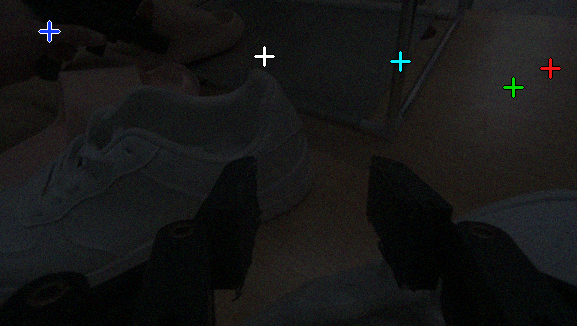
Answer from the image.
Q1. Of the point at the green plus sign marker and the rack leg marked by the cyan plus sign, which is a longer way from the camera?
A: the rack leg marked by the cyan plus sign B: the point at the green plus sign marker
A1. B: the point at the green plus sign marker

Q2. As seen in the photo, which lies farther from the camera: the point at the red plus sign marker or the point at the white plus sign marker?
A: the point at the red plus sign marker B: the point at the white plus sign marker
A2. B: the point at the white plus sign marker

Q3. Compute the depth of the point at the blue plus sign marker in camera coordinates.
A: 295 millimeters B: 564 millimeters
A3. A: 295 millimeters

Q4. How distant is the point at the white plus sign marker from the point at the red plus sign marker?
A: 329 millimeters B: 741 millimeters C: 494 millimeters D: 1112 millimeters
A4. A: 329 millimeters

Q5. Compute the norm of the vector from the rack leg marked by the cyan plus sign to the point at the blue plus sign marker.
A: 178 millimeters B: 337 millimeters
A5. B: 337 millimeters

